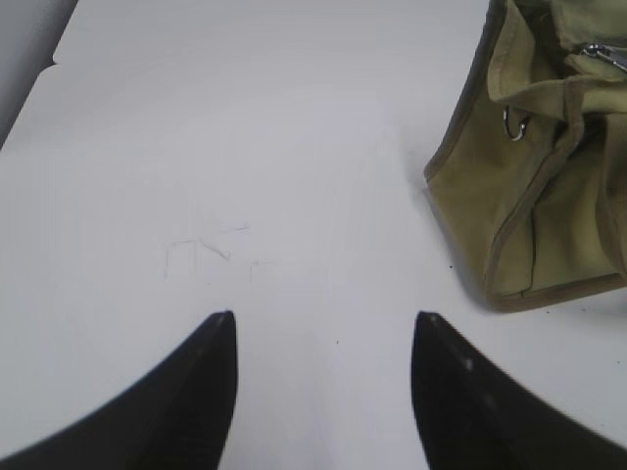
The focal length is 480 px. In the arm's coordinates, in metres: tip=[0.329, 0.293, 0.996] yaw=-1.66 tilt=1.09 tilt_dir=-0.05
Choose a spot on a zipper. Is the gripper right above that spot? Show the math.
Zipper: pixel (603, 53)
Spot straight below the gripper: below the picture
Offset right in the picture ≈ 0.154 m
Offset up in the picture ≈ 0.197 m
Picture right, in the arm's axes = (cos(yaw), sin(yaw)) = (cos(-1.66), sin(-1.66)) = (-0.089, -0.996)
Picture up, in the arm's axes = (-sin(yaw), cos(yaw)) = (0.996, -0.089)
Move = offset right * picture right + offset up * picture up = 0.154 * (-0.089, -0.996) + 0.197 * (0.996, -0.089) = (0.183, -0.171) m
Target = tip + move = (0.329, 0.293) + (0.183, -0.171) = (0.512, 0.122) m
Distance to move = sqrt(0.183^2 + (-0.171)^2) = 0.250 m
Lined up (within 0.02 m)? 0.250 >= 0.02, so no
